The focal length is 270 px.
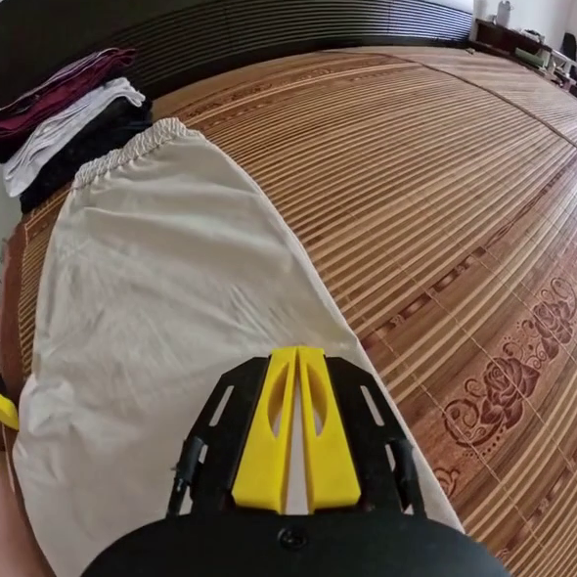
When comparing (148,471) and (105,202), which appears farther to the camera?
(105,202)

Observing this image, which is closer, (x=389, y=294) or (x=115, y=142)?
(x=389, y=294)

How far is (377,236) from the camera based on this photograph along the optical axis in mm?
450

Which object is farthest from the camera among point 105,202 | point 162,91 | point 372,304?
point 162,91

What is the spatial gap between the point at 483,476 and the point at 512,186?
61.2 centimetres

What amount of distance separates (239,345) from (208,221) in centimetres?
22.8

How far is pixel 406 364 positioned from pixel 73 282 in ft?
1.926

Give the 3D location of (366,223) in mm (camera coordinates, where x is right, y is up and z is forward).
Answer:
(135, 115, 468)

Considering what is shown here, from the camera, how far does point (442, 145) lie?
592 mm

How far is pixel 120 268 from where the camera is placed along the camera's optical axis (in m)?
0.436

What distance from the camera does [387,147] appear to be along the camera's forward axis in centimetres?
59.4

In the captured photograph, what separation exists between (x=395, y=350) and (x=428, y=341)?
0.050 meters

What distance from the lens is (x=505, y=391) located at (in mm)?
285

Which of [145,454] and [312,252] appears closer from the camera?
[145,454]

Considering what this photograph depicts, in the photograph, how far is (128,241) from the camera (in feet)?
1.512

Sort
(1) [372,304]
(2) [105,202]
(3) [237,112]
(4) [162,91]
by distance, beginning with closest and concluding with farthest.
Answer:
(1) [372,304] → (2) [105,202] → (3) [237,112] → (4) [162,91]

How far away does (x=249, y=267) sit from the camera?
1.328 feet

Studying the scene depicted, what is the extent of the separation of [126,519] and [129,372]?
201mm

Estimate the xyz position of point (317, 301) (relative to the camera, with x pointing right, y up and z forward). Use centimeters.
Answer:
(4.0, -1.8, 38.1)

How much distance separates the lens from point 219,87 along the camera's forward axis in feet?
3.264

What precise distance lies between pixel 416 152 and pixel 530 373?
53.1cm

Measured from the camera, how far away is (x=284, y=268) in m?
0.400

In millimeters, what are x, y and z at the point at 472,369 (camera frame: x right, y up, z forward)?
(248, -103, 310)
